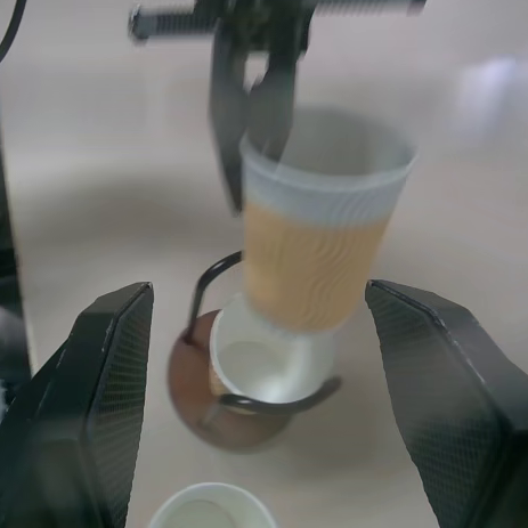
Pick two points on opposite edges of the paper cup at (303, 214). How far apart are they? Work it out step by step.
Real size ~ 6.0 cm
Edges: (244, 192), (378, 244)
Size in pixels = sqrt((378 - 244)**2 + (244 - 192)**2) = 144 px
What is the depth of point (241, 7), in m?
0.166
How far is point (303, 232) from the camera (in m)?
0.175
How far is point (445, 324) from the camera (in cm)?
7.4
